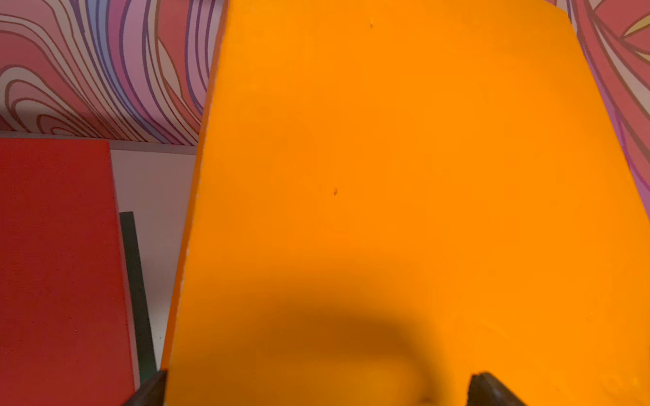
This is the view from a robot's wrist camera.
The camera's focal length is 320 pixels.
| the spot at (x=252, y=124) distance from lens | 11 cm |
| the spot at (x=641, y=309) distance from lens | 16 cm |
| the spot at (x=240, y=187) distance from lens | 10 cm |
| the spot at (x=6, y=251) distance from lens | 22 cm |
